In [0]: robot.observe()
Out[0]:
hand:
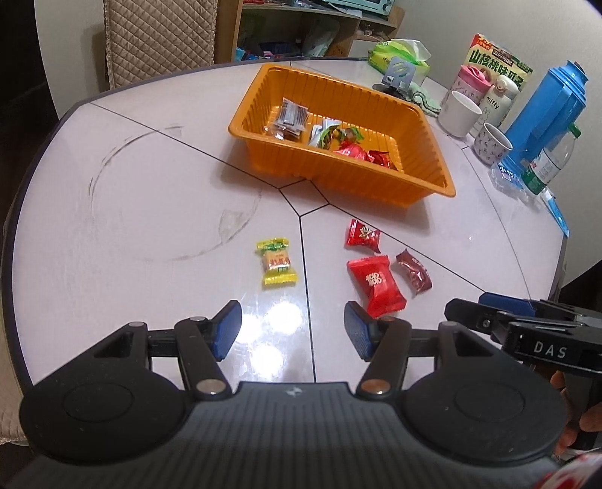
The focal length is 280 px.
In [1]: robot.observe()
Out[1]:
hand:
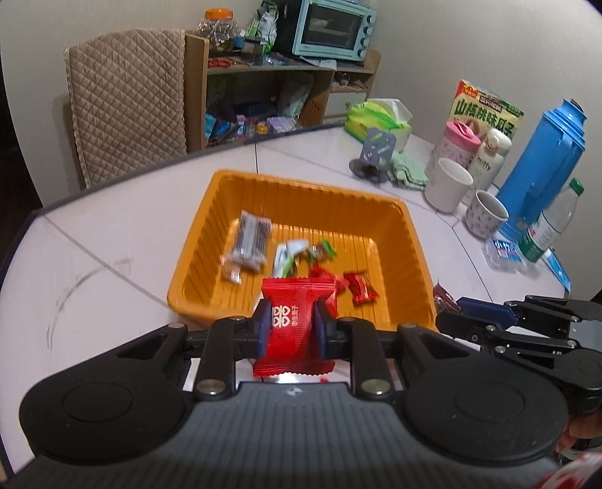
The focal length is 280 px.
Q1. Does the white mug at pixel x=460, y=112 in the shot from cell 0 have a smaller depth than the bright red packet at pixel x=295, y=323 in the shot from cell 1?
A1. no

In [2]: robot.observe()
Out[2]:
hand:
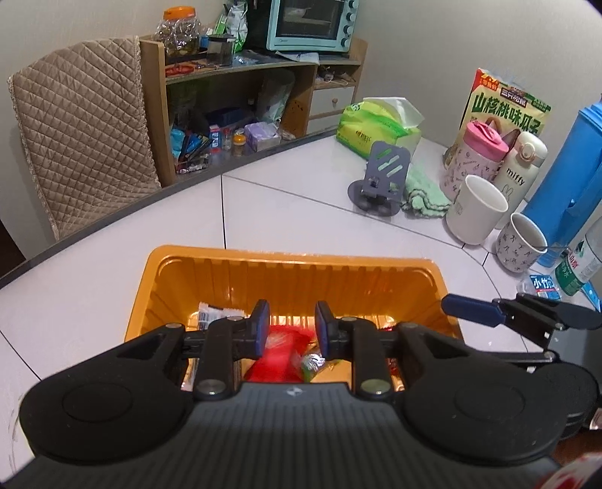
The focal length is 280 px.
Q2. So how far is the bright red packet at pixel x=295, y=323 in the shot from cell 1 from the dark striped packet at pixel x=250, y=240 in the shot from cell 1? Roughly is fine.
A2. 205mm

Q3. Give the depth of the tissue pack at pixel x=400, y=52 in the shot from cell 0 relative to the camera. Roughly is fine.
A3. 574mm

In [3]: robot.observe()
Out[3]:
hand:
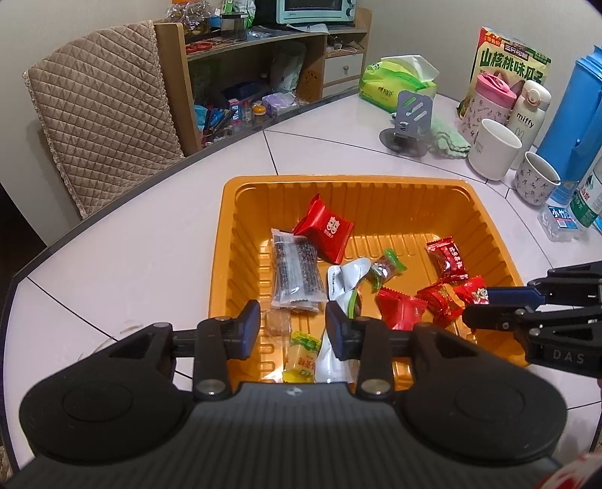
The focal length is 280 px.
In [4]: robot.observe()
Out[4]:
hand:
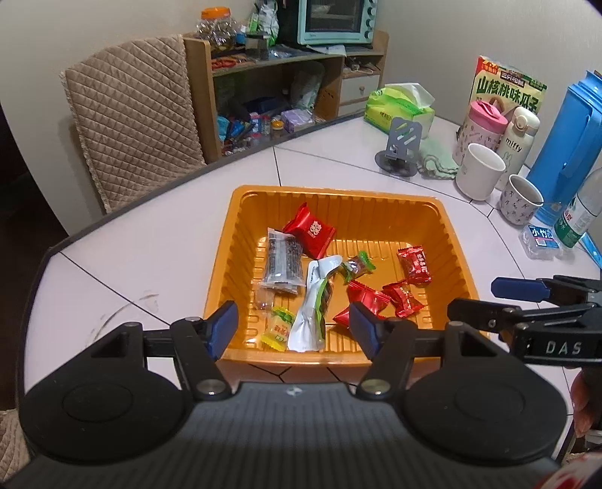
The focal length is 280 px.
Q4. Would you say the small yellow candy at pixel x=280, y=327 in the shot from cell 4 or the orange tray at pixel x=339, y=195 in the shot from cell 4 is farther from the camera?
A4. the orange tray

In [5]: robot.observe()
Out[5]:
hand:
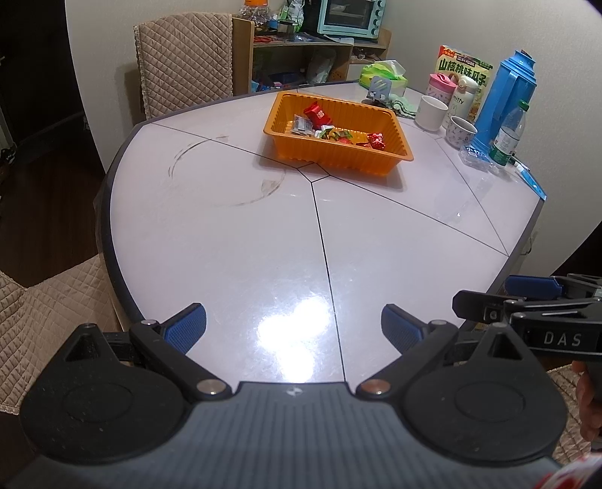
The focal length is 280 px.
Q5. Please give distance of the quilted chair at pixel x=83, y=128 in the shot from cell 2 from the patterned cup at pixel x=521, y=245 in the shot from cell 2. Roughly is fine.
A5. 1076mm

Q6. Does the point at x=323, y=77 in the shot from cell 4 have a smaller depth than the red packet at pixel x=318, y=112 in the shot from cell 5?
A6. no

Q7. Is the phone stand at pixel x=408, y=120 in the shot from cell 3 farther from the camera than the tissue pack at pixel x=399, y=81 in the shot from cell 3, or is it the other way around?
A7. the tissue pack

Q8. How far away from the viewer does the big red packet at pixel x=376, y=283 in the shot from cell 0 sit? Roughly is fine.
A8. 256mm

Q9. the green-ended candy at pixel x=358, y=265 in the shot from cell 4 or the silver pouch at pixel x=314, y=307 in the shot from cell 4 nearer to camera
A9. the silver pouch

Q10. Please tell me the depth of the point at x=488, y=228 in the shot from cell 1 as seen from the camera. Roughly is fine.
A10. 449mm

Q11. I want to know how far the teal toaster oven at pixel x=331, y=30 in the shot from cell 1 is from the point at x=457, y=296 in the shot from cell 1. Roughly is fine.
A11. 1206mm

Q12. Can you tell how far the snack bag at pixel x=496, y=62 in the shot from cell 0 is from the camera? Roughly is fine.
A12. 496mm

